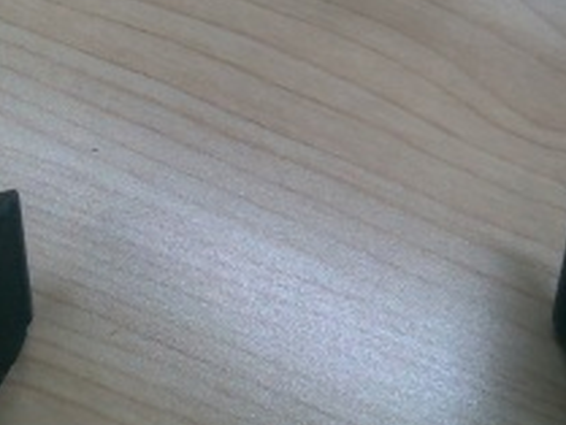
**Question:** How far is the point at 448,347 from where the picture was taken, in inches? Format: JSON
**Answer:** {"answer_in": 4.0}

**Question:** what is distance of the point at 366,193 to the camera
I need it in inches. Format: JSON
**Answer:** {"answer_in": 4.4}

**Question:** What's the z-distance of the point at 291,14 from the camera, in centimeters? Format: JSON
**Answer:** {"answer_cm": 12.9}

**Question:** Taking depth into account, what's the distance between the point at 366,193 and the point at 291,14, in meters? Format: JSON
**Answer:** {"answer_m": 0.046}

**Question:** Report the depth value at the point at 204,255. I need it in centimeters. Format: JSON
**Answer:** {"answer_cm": 10.4}

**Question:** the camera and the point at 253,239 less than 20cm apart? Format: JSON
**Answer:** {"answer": true}

